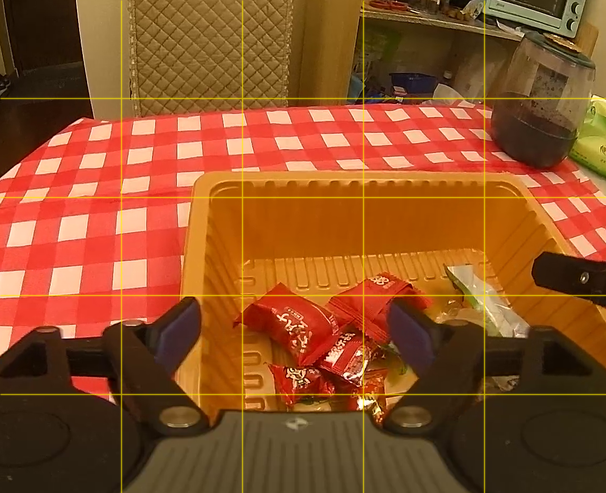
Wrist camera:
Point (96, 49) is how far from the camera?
About 1015 mm

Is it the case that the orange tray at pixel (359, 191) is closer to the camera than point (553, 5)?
Yes

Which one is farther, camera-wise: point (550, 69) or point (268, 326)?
Point (550, 69)

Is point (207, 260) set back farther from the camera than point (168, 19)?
No

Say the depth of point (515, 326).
About 252 mm

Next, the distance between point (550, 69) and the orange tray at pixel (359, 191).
About 316 mm

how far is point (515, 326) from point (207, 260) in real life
About 217 mm

